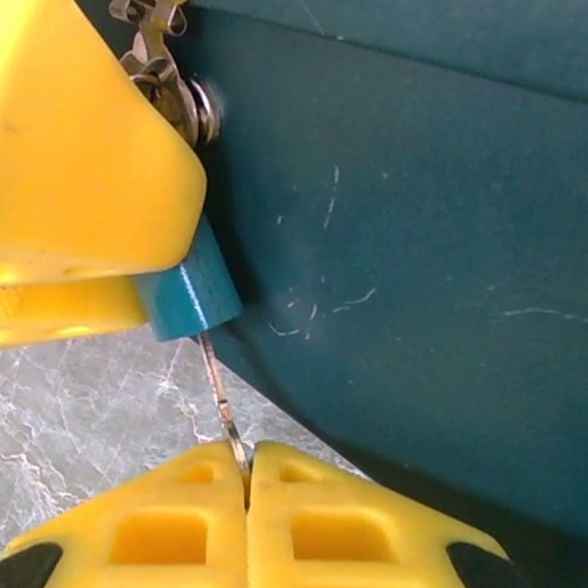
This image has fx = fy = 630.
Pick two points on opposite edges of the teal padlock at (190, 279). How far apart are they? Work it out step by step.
True span ≈ 1.4 cm
Opposite edges: (142, 299), (225, 266)
Span in pixels = √((225 − 142)² + (299 − 266)²) = 89 px
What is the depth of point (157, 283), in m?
0.092
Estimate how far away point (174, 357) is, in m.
0.213
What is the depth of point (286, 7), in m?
0.069
